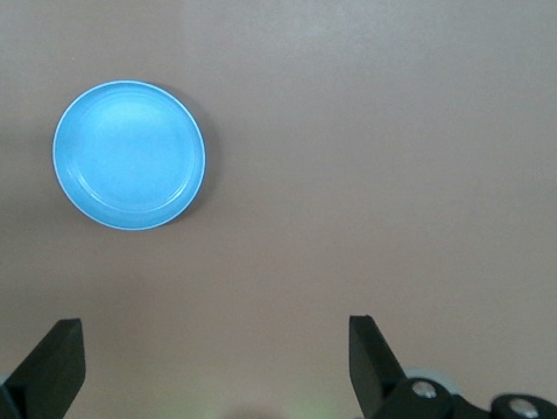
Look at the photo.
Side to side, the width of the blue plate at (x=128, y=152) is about 19.6 cm.
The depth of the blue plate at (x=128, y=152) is 59.7 cm.
